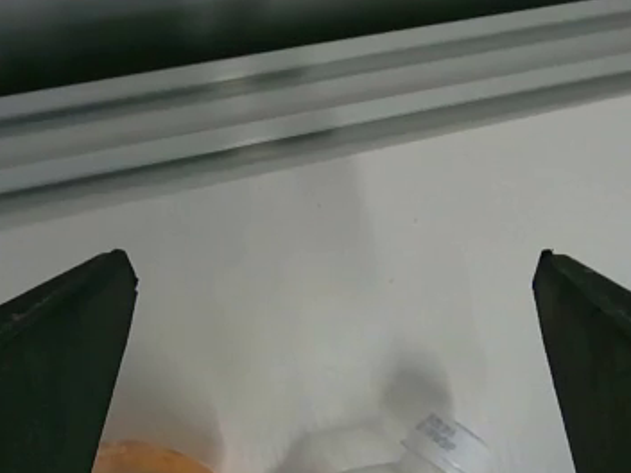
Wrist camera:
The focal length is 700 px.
Quick one: depth of the point at column 379, row 337? Round it. Use a full sentence. Answer: The depth of the point at column 379, row 337 is 30 cm.
Quick one: depth of the point at column 260, row 366? Round it. Use a full sentence. Answer: The depth of the point at column 260, row 366 is 30 cm.
Quick one: depth of the point at column 570, row 160? Round it. Use a full sentence. Answer: The depth of the point at column 570, row 160 is 32 cm.
Quick one: depth of the point at column 47, row 434? Round it. Use a full sentence. Answer: The depth of the point at column 47, row 434 is 12 cm.
Quick one: depth of the point at column 95, row 108? Round it. Use a full sentence. Answer: The depth of the point at column 95, row 108 is 34 cm.
Quick one: depth of the point at column 499, row 300? Round it. Use a full sentence. Answer: The depth of the point at column 499, row 300 is 31 cm.
Estimate the camera's range to the point at column 235, row 445. Round it. Use a full sentence. Answer: The point at column 235, row 445 appears at a camera distance of 29 cm.
What's the length of the vector from the point at column 235, row 445 to the point at column 570, row 160? Round it. Use a full sentence. Answer: The point at column 570, row 160 lies at a distance from the point at column 235, row 445 of about 19 cm.
